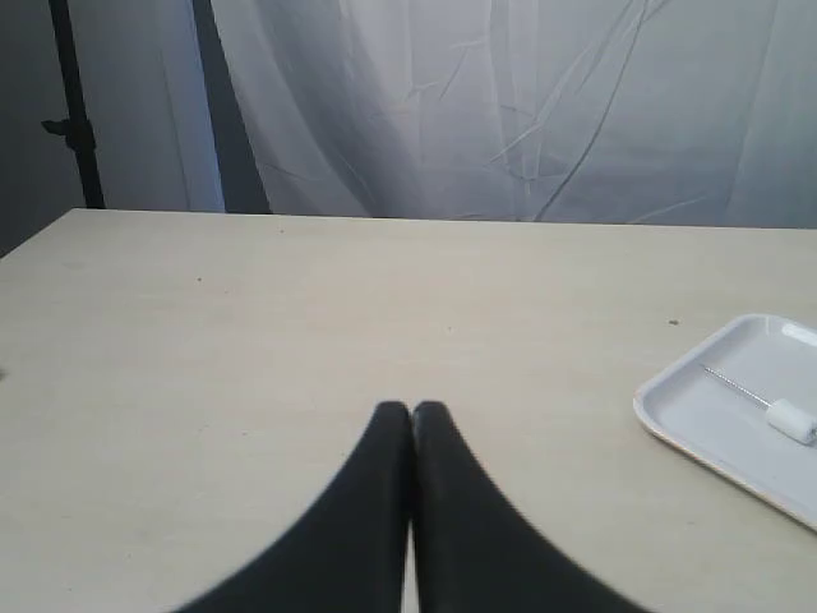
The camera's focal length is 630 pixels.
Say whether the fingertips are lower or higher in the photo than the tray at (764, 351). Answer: Lower
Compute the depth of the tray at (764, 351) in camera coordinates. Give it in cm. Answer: 46.8 cm
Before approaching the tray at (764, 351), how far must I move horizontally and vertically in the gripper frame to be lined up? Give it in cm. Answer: 26.1 cm right / 14.3 cm down
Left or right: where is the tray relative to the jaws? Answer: Right
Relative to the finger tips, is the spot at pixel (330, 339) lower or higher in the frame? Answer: Higher
